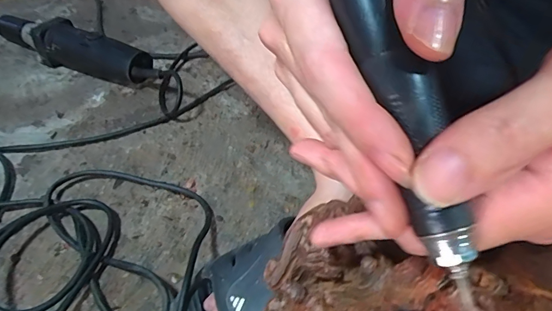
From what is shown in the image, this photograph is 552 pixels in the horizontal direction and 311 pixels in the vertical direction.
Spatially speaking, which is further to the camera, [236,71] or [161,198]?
[161,198]

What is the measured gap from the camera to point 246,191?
1.487 ft

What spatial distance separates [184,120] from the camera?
1.806 feet

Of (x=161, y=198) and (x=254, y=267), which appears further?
(x=161, y=198)

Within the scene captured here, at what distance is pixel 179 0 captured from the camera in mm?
347

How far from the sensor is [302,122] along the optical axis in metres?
0.333

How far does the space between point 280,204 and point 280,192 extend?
2.0cm

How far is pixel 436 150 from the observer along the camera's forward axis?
0.383 feet

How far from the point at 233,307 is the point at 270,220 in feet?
0.429

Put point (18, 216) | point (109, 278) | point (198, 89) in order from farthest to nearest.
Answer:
point (198, 89), point (18, 216), point (109, 278)

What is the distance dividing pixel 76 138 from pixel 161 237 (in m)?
0.212

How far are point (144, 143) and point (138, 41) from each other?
0.320m

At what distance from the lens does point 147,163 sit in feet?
1.588

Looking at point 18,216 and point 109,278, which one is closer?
point 109,278

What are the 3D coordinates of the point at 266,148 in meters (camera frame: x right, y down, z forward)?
(-0.013, -0.009, 0.510)

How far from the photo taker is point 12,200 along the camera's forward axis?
0.434 metres

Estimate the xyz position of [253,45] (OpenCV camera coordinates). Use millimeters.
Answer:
(-19, -92, 331)

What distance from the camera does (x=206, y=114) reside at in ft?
1.850

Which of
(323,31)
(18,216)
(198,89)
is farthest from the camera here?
(198,89)

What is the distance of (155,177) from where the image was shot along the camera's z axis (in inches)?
18.50

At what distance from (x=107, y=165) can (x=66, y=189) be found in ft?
0.178

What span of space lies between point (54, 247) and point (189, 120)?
231 mm

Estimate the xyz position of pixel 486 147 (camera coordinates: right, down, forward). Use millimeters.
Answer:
(59, -2, 112)
